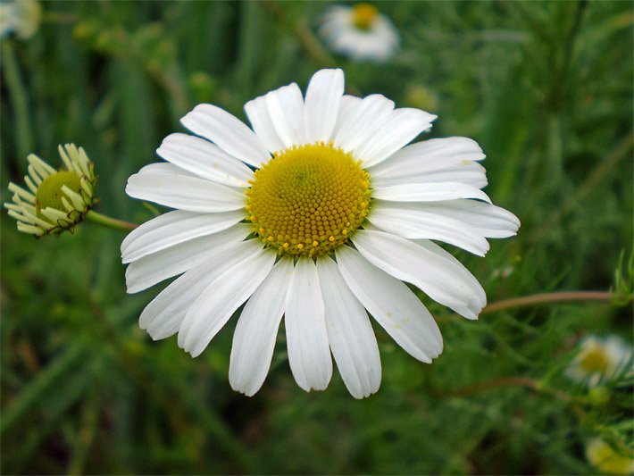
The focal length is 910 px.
What's the range from the camera to the yellow disc floret near (308, 199)?
=> 94 mm
Estimate the white petal near (349, 333)'s real width, not how big it looks in the image.
=> 4 mm
If you measured the white petal near (349, 333) with a tape, what would you get along its longest side?
=> 14 mm
distance from camera to the white petal near (349, 333)?
=> 86 mm
